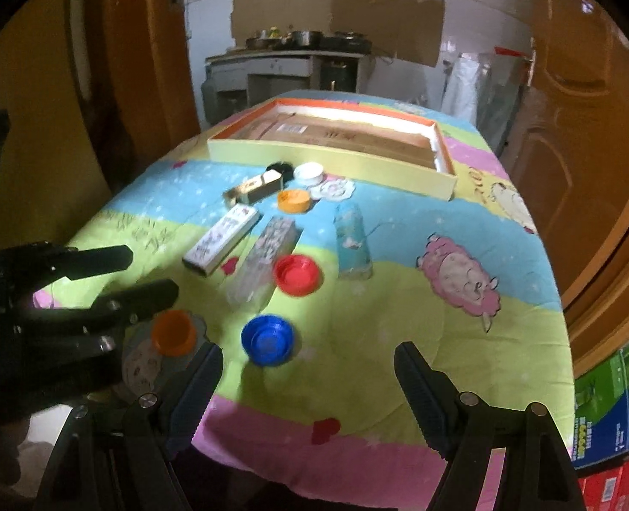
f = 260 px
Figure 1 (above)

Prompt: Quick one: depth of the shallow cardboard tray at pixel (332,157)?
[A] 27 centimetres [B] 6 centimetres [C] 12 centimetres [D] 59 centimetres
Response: [A] 27 centimetres

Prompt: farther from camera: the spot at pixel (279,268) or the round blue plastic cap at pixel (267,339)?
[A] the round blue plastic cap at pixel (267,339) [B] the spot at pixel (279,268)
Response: [B] the spot at pixel (279,268)

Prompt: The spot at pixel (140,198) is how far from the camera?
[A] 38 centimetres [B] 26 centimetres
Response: [B] 26 centimetres

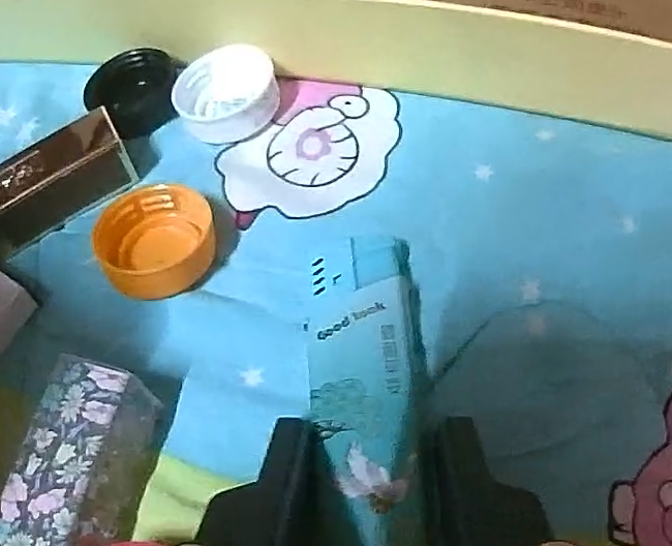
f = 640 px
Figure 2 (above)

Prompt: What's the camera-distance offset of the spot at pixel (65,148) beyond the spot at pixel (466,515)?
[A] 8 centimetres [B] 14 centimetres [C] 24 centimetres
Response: [A] 8 centimetres

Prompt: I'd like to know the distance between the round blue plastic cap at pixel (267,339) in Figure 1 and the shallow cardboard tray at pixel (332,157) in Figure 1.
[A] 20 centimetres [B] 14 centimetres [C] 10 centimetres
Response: [A] 20 centimetres

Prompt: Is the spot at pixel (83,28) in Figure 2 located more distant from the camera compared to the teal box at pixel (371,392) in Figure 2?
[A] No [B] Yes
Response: [B] Yes

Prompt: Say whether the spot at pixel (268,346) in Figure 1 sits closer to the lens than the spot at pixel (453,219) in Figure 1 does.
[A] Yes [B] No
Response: [A] Yes

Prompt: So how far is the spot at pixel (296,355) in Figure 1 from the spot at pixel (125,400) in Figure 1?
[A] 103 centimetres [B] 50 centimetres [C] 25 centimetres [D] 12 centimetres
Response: [D] 12 centimetres

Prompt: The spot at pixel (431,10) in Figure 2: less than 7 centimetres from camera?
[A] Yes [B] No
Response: [B] No

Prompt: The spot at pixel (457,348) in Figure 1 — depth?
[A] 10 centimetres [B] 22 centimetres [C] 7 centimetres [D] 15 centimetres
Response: [D] 15 centimetres

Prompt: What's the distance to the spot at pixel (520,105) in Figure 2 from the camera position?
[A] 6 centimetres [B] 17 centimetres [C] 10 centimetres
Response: [B] 17 centimetres

